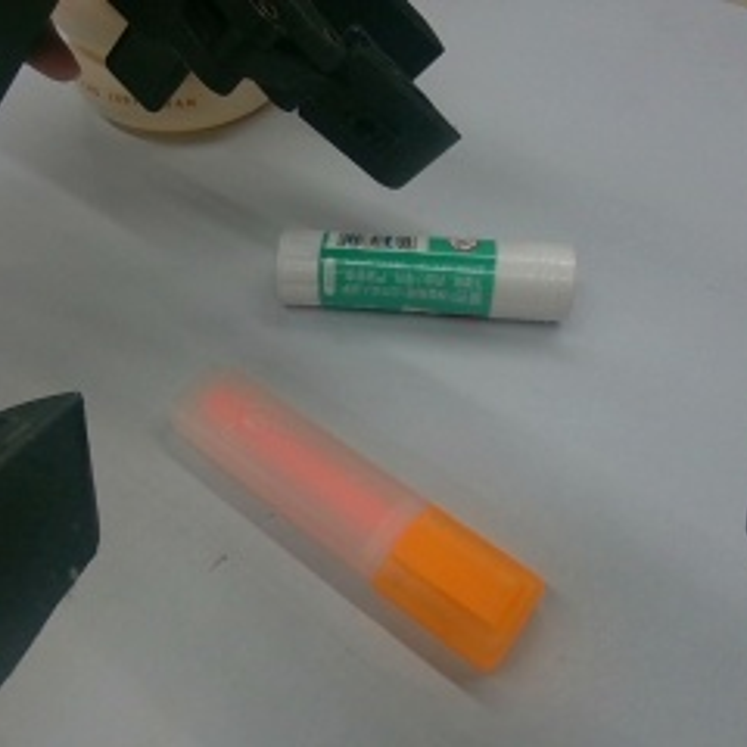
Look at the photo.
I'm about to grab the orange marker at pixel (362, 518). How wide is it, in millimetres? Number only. 25
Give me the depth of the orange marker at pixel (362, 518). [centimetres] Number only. 17.2
